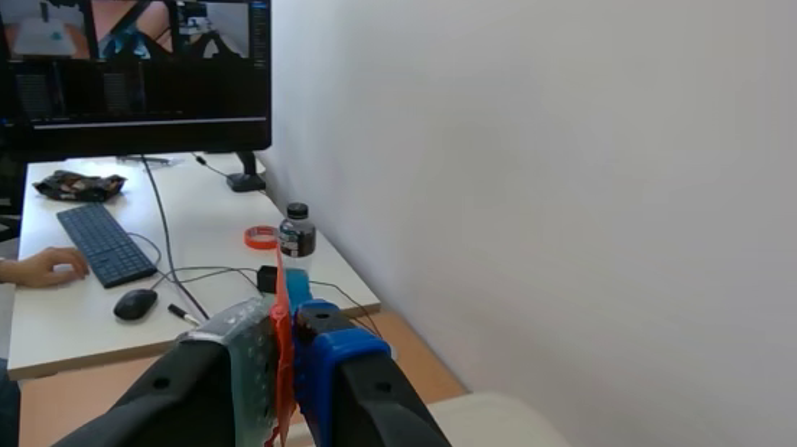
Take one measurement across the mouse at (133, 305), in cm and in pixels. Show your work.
Real span ≈ 7.6 cm
Opposite edges: (121, 318), (149, 290)
Apparent span = sqrt((149 - 121)^2 + (318 - 290)^2) = 40 px
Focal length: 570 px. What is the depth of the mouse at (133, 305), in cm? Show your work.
Depth = focal length * real span / apparent span = 570 * 7.6 / 40 = 108.3 cm
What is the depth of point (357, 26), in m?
1.11
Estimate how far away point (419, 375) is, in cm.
99.7
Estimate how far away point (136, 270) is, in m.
1.21
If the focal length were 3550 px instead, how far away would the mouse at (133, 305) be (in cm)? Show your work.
Depth = focal length * real span / apparent span = 3550 * 7.6 / 40 = 674.5 cm
